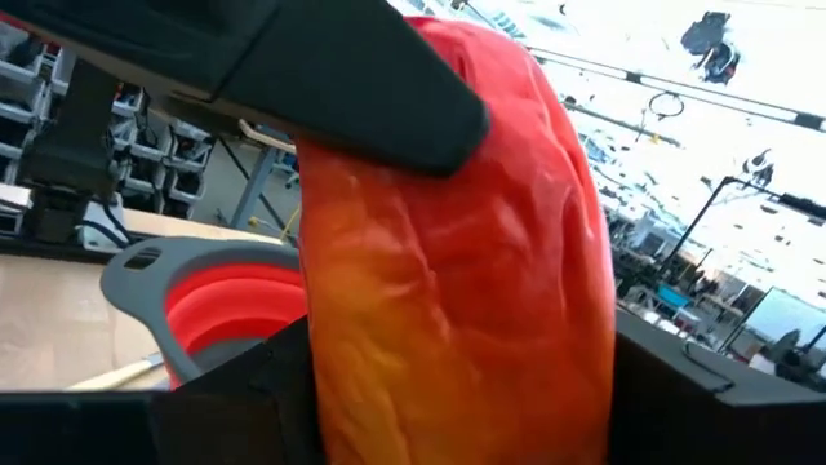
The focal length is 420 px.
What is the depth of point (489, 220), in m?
0.065
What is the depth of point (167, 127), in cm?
193.5
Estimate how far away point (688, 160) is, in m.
3.793
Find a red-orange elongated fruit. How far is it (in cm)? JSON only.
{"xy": [457, 264], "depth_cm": 6.4}
